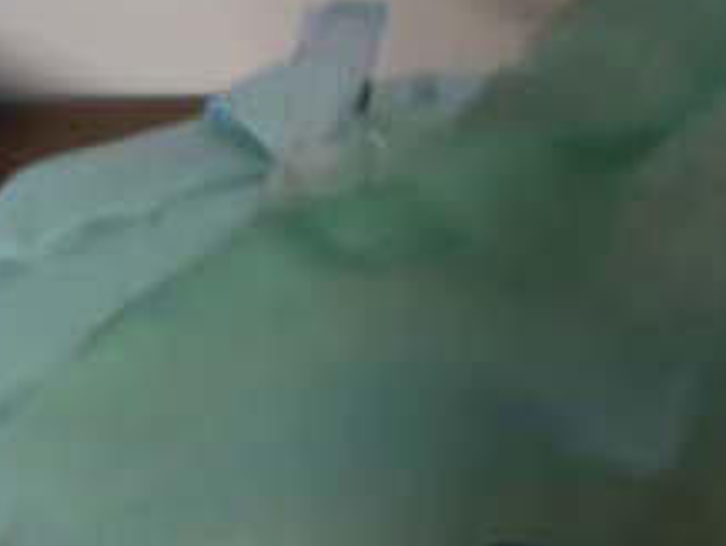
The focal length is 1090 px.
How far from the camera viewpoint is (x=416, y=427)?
0.065 meters

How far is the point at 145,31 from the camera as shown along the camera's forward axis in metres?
0.263

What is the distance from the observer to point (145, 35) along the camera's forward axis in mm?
265

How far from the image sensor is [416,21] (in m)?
0.250
